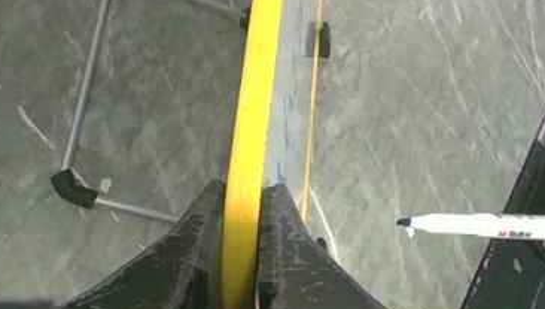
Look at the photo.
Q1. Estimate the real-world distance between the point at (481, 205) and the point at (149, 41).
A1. roughly 32.4 cm

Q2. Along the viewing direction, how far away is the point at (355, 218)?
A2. roughly 46.5 cm

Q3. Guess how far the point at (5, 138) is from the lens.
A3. roughly 33.3 cm

